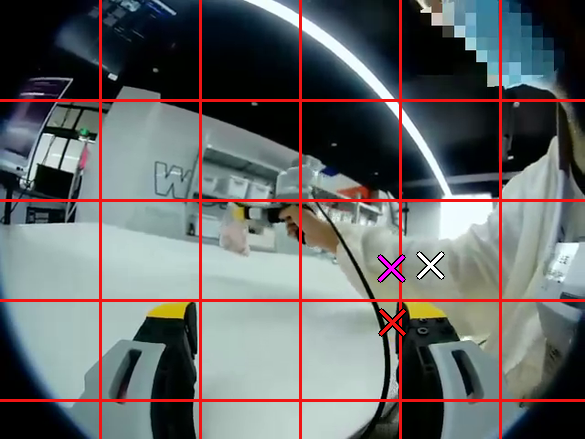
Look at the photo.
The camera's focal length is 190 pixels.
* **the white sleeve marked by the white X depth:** 22.3cm
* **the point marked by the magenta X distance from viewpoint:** 26.3cm
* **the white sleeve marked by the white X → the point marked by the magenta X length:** 6.2cm
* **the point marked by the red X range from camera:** 25.9cm
